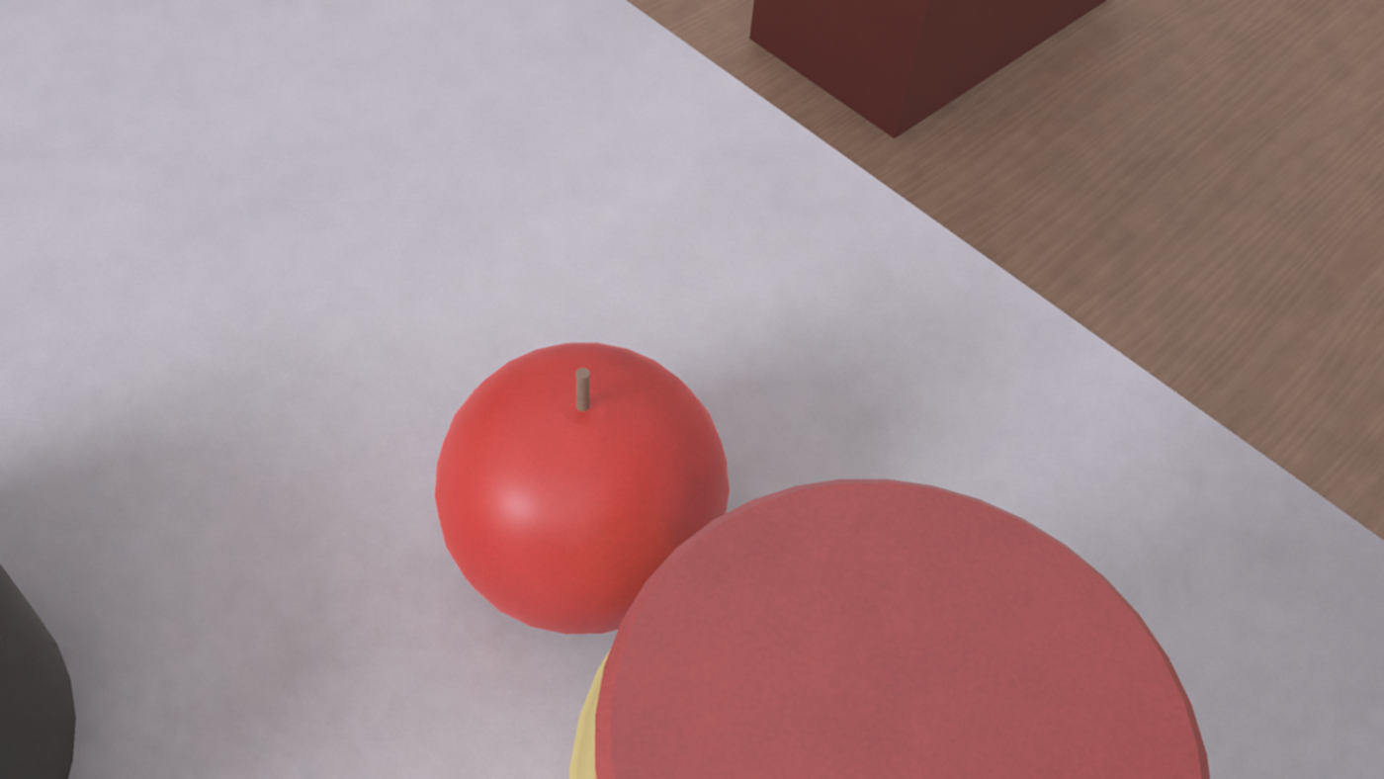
- Need depth of the point at x=1061, y=520 from the camera.
- It's 29.8 centimetres away.
- What's the depth to the point at x=325, y=485?
- 29.1 centimetres, roughly.
- Report the depth value at the point at x=656, y=746.
- About 15.8 centimetres from the camera.
- Depth of the point at x=639, y=14 from the viewer?
- 40.7 centimetres, roughly.
- Checking: how far is the point at x=1126, y=755 from my camera right now?
- About 16.1 centimetres.
